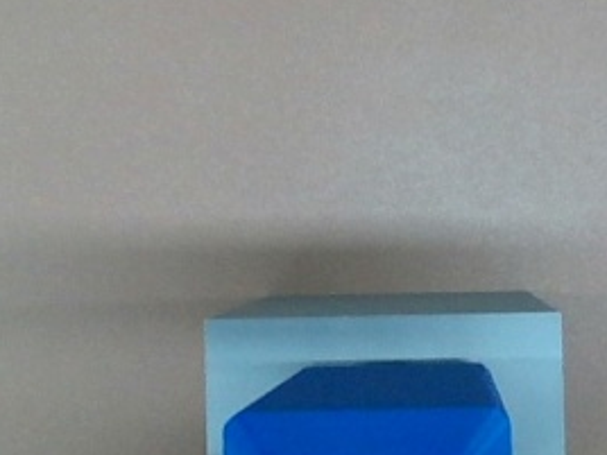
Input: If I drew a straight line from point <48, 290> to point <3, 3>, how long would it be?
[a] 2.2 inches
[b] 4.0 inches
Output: [b]
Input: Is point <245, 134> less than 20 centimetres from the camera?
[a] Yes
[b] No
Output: [b]
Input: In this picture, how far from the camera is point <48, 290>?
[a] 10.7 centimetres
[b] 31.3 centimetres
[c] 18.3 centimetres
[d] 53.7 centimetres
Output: [b]
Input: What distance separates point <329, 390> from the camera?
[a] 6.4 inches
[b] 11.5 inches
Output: [a]
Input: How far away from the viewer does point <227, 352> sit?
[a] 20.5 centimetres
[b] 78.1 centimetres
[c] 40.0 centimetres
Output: [a]
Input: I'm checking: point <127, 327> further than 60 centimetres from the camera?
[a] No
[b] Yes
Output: [a]
